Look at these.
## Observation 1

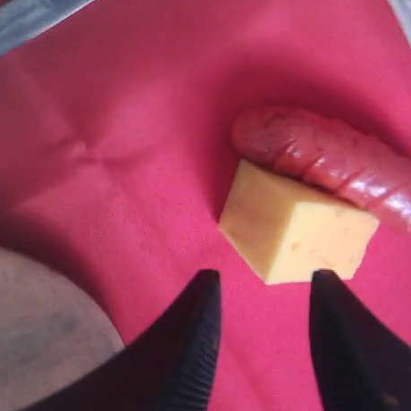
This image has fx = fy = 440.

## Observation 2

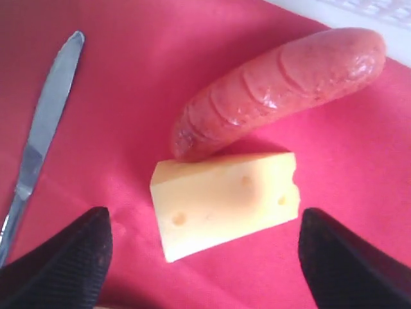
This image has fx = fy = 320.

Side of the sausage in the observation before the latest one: right.
